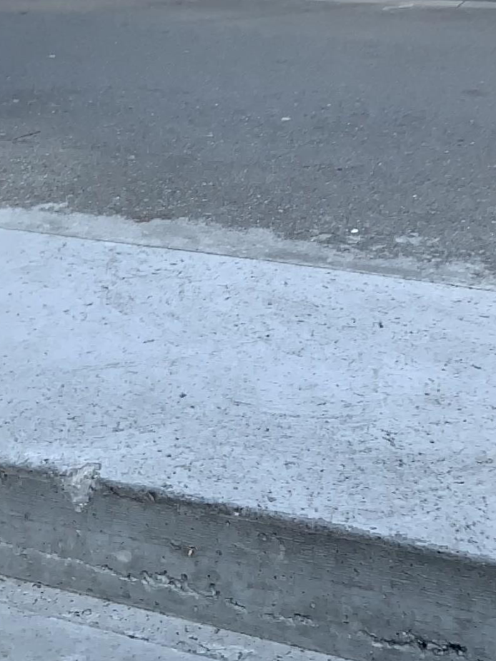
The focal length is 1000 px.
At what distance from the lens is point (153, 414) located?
1.31 m

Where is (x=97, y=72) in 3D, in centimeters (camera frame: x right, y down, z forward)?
(-48, -82, 312)

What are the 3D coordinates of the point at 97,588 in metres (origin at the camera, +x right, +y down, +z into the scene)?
(-0.18, 0.31, 1.27)

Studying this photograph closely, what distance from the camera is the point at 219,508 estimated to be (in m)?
1.16

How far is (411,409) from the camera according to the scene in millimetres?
1300

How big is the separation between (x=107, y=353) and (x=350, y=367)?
13.9 inches

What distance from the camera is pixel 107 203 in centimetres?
203

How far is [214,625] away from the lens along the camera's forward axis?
122 cm

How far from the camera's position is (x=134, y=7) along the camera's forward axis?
4.23 m

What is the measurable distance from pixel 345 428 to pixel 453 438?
133 millimetres

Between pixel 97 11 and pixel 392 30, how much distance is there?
4.20 feet

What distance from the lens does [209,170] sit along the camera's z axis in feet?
7.27

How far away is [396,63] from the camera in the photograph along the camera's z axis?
3.18m

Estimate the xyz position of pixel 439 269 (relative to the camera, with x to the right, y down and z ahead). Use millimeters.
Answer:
(331, -106, 1715)

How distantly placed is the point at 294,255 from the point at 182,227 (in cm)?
25

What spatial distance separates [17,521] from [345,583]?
42 cm

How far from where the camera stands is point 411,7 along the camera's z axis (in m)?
4.14
